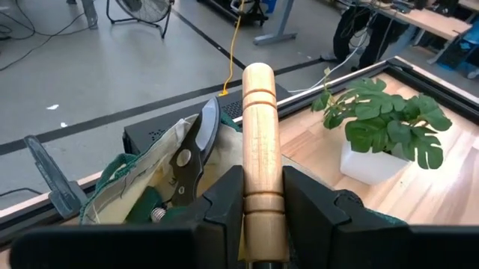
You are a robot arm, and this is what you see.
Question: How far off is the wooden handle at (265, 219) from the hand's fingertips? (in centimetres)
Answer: 2

